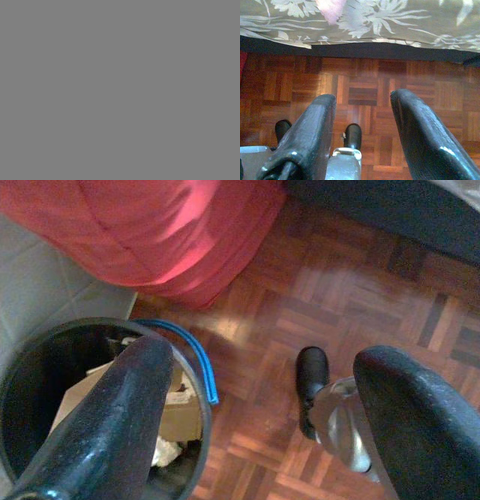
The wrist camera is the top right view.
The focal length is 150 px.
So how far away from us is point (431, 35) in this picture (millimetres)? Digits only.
406
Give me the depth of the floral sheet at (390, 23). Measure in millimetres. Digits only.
367
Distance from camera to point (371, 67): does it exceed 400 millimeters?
yes
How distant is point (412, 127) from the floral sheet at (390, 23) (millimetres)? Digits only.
353
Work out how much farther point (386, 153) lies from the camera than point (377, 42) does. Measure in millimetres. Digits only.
177
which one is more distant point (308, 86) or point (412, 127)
point (308, 86)
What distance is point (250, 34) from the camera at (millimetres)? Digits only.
439
